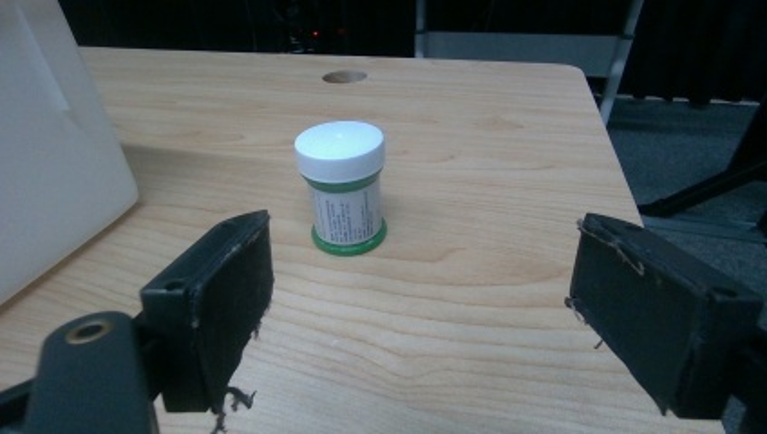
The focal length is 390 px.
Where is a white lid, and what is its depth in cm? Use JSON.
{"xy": [339, 147], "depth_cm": 16.8}
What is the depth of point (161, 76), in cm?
45.4
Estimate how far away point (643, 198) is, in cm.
123.4
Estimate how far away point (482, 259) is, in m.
0.186
